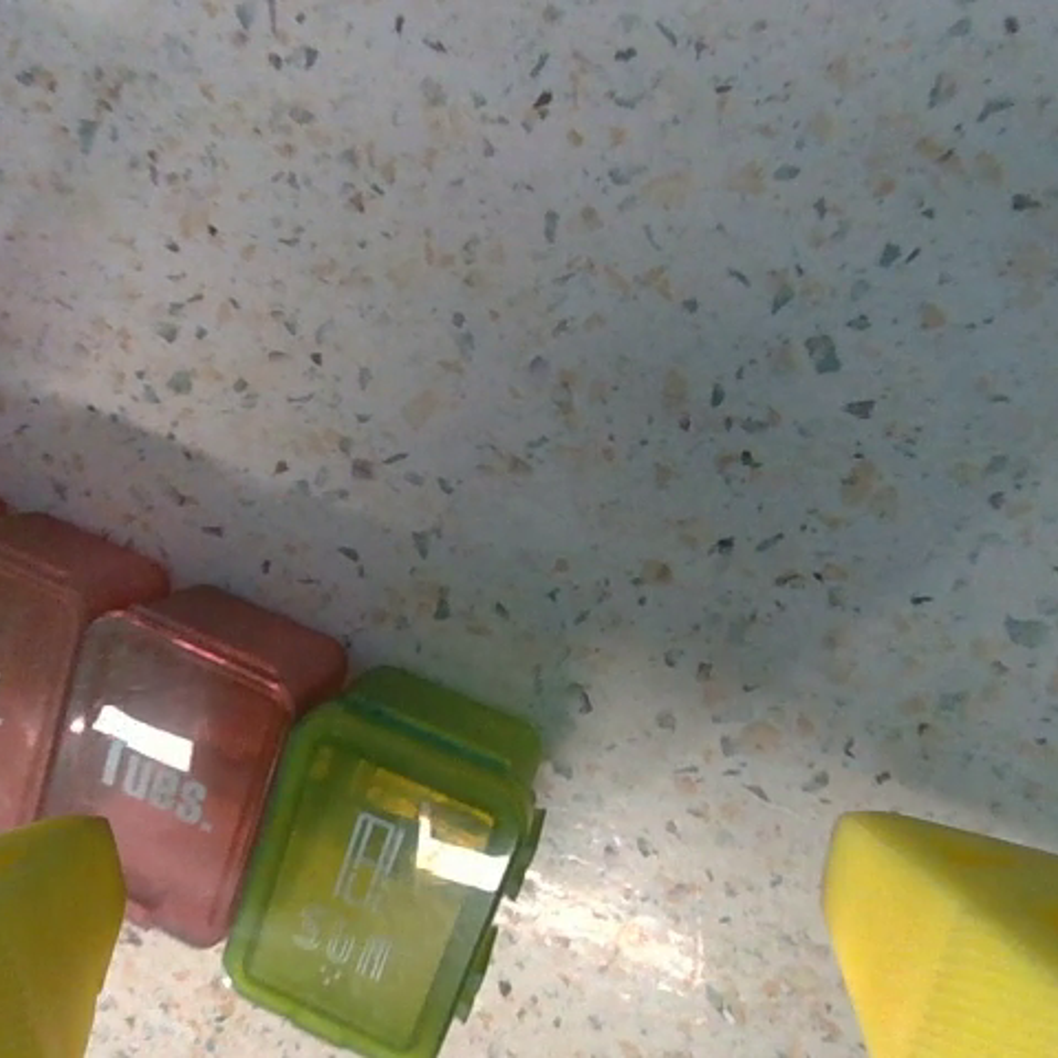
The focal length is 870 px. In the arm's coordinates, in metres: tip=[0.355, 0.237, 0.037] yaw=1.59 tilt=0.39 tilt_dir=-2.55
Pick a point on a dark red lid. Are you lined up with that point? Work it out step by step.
Dark red lid: at (179, 772)
Where the gripper would land: (476, 844)
Gap right in the picture ≈ -0.036 m
Gap up in the picture ≈ 0.007 m
Picture right, in the arm's axes = (cos(yaw), sin(yaw)) = (cos(1.59), sin(1.59)) = (-0.019, 1.000)
Picture up, in the arm's axes = (-sin(yaw), cos(yaw)) = (-1.000, -0.019)
Move = gap right × picture right + gap up × picture up = -0.036 × (-0.019, 1.000) + 0.007 × (-1.000, -0.019) = (-0.006, -0.036) m
Target = tip + move = (0.355, 0.237) + (-0.006, -0.036) = (0.349, 0.201) m
Distance to move = √((-0.006)² + (-0.036)²) = 0.036 m
Lined up (within 0.02 m)? 0.036 ≥ 0.02, so no
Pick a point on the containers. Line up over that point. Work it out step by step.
Containers: at (49, 715)
Where the gripper would land: (476, 844)
Gap right in the picture ≈ -0.054 m
Gap up in the picture ≈ 0.012 m
Picture right, in the arm's axes = (cos(yaw), sin(yaw)) = (cos(1.59), sin(1.59)) = (-0.019, 1.000)
Picture up, in the arm's axes = (-sin(yaw), cos(yaw)) = (-1.000, -0.019)
Move = gap right × picture right + gap up × picture up = -0.054 × (-0.019, 1.000) + 0.012 × (-1.000, -0.019) = (-0.011, -0.054) m
Target = tip + move = (0.355, 0.237) + (-0.011, -0.054) = (0.344, 0.183) m
Distance to move = √((-0.011)² + (-0.054)²) = 0.055 m
Already lined up (within 0.02 m)? 0.055 ≥ 0.02, so no
